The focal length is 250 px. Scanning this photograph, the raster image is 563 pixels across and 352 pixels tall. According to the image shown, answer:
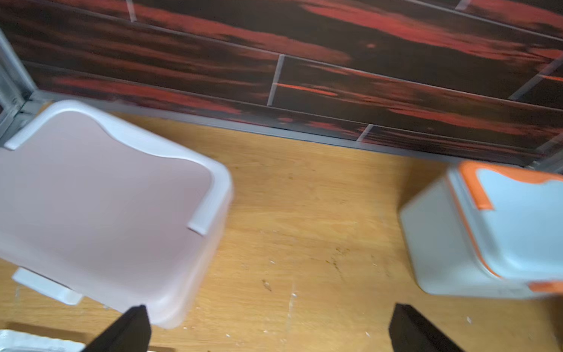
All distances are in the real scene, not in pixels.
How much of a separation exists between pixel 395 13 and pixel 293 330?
434 mm

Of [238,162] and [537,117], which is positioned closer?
[238,162]

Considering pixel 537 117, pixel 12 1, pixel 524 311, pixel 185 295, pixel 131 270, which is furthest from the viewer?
pixel 537 117

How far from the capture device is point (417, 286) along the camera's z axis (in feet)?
1.424

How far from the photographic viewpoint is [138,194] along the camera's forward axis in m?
0.228

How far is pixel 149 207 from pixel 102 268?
0.057m

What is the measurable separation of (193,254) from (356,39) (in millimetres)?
363

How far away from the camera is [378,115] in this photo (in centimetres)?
52.0

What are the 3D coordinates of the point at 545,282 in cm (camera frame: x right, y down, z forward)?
(32.7, 12.4, 33.7)

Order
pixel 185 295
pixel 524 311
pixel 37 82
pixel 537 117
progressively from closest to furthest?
pixel 185 295
pixel 37 82
pixel 524 311
pixel 537 117

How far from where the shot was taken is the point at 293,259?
15.82 inches

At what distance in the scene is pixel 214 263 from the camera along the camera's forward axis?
36.5 cm

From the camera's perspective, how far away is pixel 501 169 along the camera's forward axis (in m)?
0.390

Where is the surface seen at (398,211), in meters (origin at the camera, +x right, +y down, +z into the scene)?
(0.222, 0.065, 0.503)

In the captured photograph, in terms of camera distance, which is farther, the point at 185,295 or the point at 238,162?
the point at 238,162

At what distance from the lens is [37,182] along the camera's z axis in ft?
0.684

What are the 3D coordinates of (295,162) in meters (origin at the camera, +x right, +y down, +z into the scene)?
(0.027, -0.024, 0.501)

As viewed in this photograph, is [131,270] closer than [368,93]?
Yes

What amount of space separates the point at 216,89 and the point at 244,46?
10.1 centimetres

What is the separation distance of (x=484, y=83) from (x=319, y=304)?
1.480 ft

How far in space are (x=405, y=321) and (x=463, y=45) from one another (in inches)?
17.93

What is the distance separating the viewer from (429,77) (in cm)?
45.1

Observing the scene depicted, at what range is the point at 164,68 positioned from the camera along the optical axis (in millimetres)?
420
